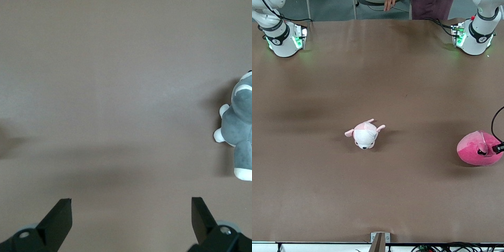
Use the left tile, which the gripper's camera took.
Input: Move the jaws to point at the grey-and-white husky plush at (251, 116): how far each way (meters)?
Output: Move the gripper 0.263 m to the right and 0.048 m up.
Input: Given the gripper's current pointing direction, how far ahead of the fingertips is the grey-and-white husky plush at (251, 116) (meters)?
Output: Close to 0.314 m.
